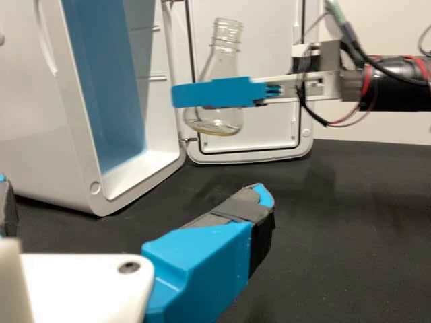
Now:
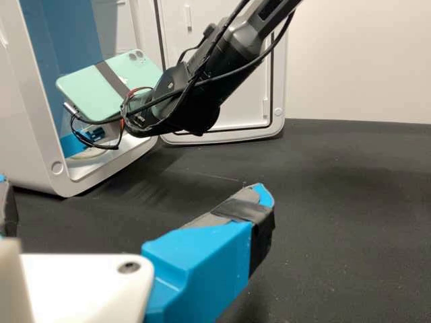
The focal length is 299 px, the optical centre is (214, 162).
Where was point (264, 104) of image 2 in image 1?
[292, 125]
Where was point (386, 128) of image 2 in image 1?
[419, 151]
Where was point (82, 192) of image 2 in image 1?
[116, 212]
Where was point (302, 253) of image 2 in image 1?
[338, 284]
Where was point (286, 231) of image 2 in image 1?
[320, 259]
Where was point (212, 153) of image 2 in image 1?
[239, 173]
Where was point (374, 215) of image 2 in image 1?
[412, 246]
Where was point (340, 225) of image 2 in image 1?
[377, 255]
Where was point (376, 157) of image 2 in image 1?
[411, 182]
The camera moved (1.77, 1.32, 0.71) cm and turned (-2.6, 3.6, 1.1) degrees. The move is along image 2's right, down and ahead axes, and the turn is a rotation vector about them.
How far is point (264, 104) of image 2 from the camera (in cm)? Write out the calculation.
In image 1: (292, 125)
Lens distortion: small
With the camera's turn undone = (292, 125) rotated by (2.6, -3.6, -1.1) degrees = (272, 110)
Shift in x = 272 - 264 = 8 px, too small to triangulate
Estimated depth: about 62.9 cm
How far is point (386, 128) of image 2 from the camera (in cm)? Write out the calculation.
In image 1: (419, 151)
Lens distortion: small
With the camera's turn undone = (419, 151) rotated by (2.6, -3.6, -1.1) degrees = (393, 134)
Shift in x = 393 - 386 = 7 px, too small to triangulate
Estimated depth: about 65.8 cm
